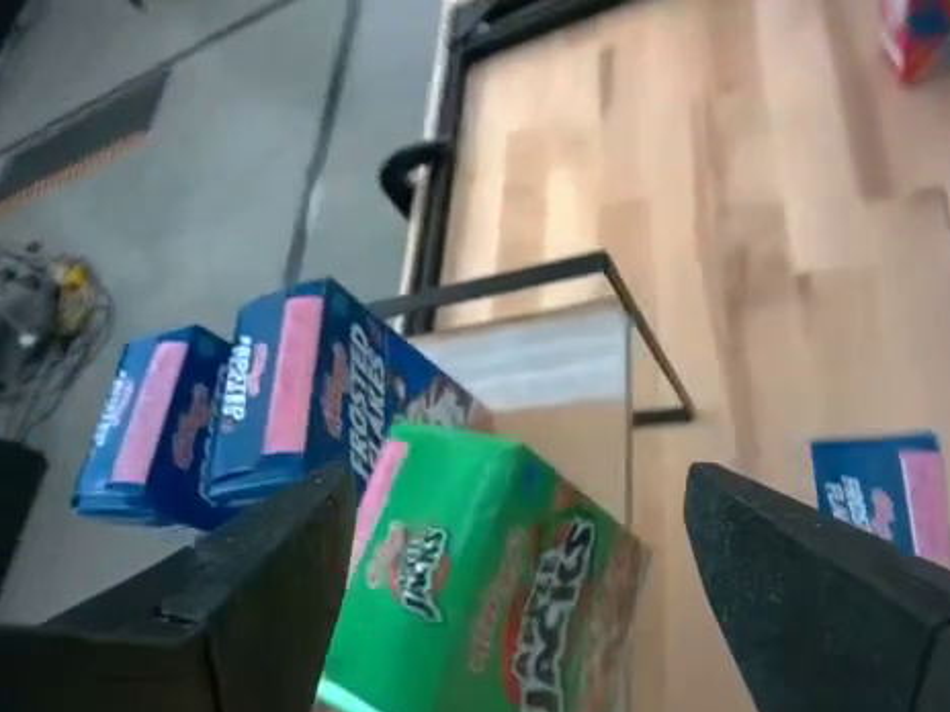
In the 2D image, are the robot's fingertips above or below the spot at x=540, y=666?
The robot's fingertips appear above the spot at x=540, y=666 in the 2D image.
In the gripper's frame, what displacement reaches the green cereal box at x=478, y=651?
You'd move 0.6 cm to the left, 6.3 cm down and 3.1 cm forward.
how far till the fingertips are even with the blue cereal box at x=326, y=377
Still 10.1 cm.
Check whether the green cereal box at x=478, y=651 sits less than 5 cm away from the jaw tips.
no
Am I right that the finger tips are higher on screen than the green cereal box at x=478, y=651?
Yes.
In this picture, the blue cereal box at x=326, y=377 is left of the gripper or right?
left
